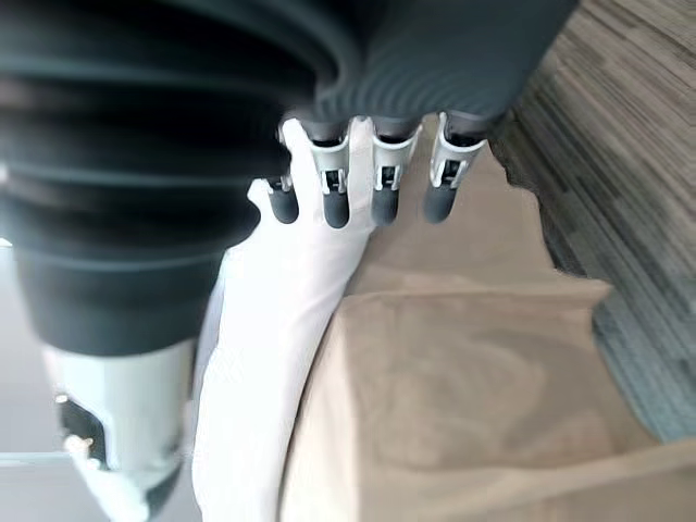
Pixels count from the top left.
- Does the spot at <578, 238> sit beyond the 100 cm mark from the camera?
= no
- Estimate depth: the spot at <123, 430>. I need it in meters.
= 0.073
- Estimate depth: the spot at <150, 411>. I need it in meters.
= 0.074
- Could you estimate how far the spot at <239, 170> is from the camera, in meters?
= 0.062
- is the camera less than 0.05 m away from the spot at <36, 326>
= no
